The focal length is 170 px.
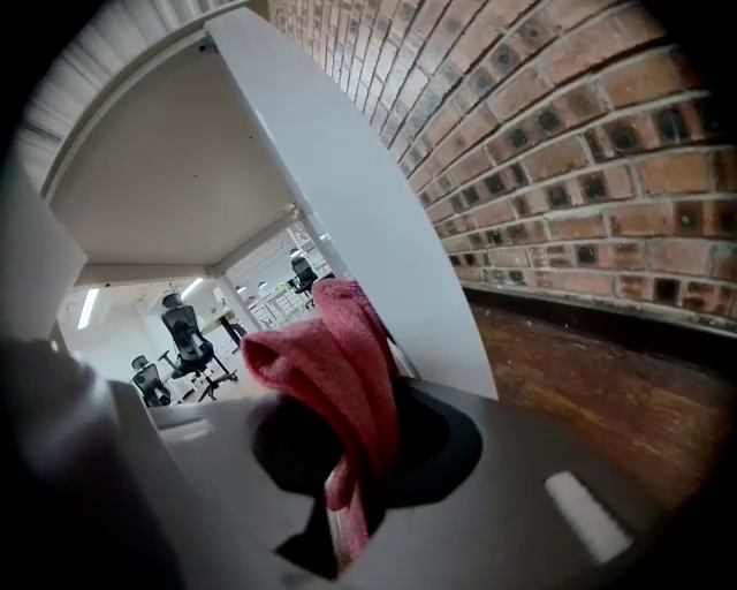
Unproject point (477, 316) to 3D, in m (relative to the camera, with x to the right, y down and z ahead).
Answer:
(0.368, 0.095, 0.558)

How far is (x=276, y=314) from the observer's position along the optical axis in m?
4.169

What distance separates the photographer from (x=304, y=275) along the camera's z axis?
3670mm

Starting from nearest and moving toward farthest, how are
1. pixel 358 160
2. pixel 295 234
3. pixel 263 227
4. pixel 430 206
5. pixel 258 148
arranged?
pixel 358 160
pixel 258 148
pixel 430 206
pixel 263 227
pixel 295 234

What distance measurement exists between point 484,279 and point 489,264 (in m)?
0.072

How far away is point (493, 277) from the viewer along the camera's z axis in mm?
461

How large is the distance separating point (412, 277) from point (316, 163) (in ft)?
0.295

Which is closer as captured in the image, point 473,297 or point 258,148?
point 258,148

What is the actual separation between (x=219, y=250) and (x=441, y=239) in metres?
0.871

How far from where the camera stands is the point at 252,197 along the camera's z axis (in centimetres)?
42.0

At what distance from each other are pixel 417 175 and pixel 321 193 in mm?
529

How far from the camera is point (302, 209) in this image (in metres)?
0.729

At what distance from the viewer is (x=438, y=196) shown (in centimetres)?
47.2

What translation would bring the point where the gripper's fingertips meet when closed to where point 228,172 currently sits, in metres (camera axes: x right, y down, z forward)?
(-0.309, -0.309, 0.163)

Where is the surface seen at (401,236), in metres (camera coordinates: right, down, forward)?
(0.017, -0.031, 0.099)

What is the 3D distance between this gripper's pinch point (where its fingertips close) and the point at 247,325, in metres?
0.856

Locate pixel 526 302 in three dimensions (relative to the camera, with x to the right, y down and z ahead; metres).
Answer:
(0.415, 0.035, 0.379)

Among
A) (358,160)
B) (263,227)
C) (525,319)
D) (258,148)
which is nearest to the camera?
(358,160)

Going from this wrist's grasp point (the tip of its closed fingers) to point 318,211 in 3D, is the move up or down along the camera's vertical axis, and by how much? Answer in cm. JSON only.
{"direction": "up", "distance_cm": 9.8}

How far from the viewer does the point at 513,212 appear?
297mm

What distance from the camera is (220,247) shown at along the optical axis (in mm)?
548

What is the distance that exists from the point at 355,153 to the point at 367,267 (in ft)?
0.233

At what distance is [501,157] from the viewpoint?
24.2 cm

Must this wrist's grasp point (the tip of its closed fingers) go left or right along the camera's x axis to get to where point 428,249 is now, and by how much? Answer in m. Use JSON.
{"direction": "right", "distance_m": 0.041}

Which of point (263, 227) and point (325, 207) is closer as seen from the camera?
point (325, 207)

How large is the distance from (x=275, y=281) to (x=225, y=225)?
168.82 inches
